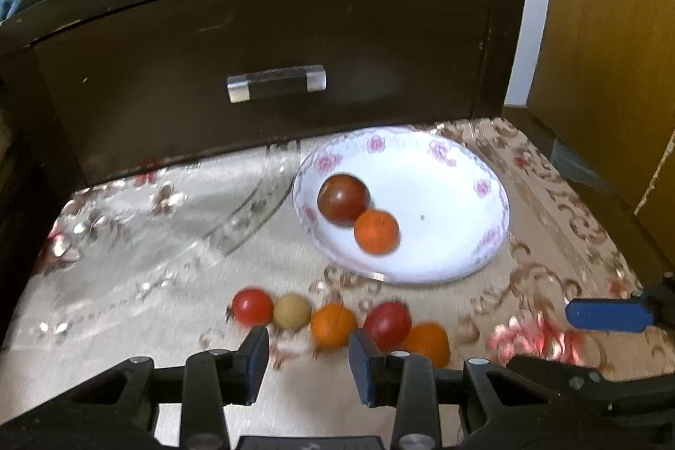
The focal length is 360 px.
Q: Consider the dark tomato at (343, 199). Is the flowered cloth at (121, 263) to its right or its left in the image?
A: Left.
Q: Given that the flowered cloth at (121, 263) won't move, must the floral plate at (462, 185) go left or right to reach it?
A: Left.
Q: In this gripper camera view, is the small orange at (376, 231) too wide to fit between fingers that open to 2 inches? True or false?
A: False.
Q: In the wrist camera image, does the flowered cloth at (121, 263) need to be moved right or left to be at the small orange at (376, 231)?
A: Right.
